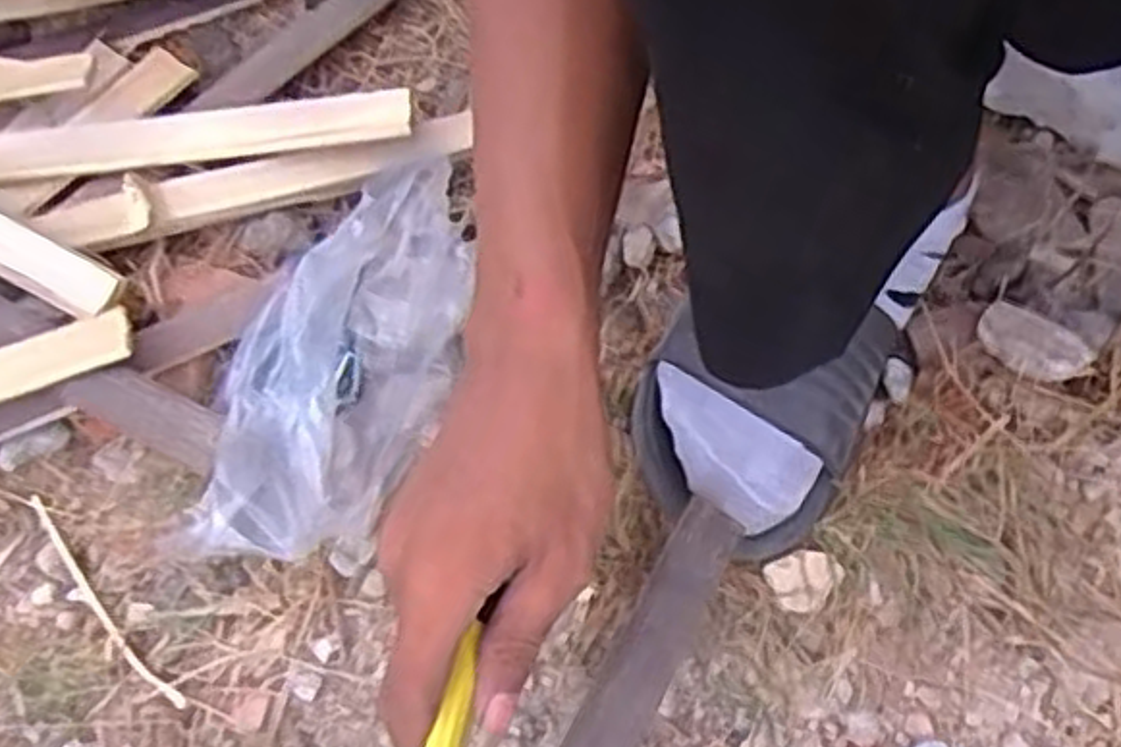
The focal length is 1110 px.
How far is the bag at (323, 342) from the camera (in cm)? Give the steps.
Edge pixels: (442, 158), (257, 557)
Actual span ~ 19.9 cm
Span in pixels = sqrt((442 - 257)**2 + (557 - 158)**2) = 440 px
Depth = focal length * actual span / span in pixels = 1110 * 19.9 / 440 = 50.2 cm
